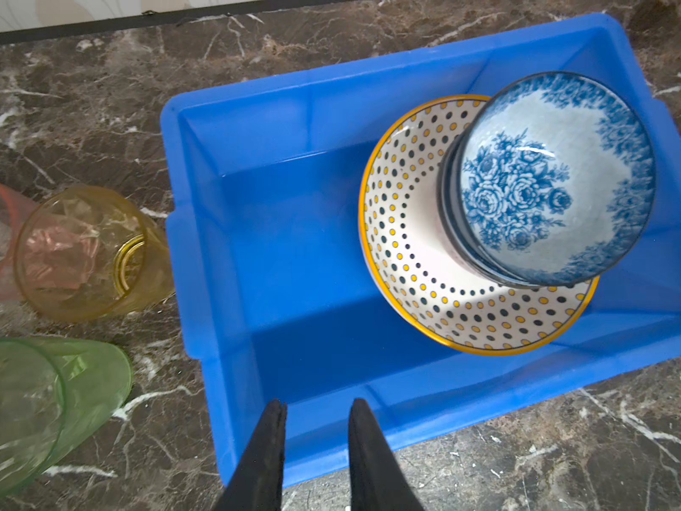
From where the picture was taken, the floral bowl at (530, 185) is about 23 cm away.
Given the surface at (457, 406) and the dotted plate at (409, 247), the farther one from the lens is the dotted plate at (409, 247).
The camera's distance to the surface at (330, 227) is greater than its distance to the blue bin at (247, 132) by 5 cm.
